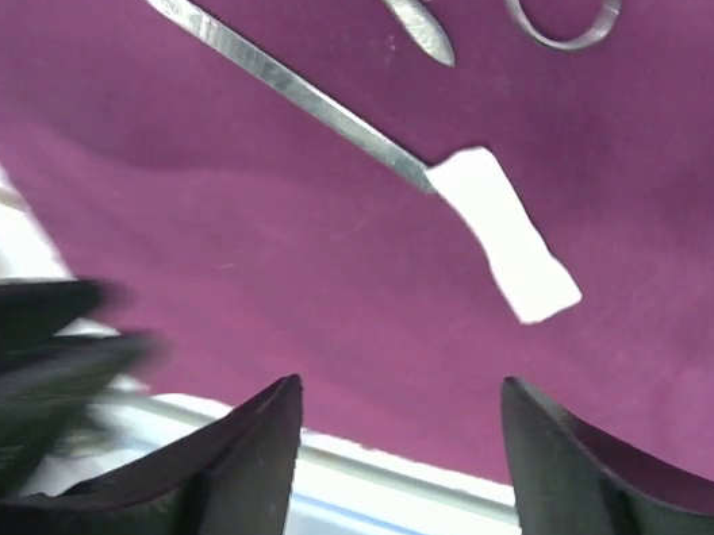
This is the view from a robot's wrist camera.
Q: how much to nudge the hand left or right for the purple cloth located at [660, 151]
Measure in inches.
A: It comes to 2.8 inches right.
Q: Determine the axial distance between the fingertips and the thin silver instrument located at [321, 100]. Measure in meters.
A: 0.076 meters in the pointing direction.
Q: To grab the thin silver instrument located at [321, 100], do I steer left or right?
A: Left, judging by the image.
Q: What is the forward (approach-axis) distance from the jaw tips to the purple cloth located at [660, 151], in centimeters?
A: 4.7 centimeters forward.
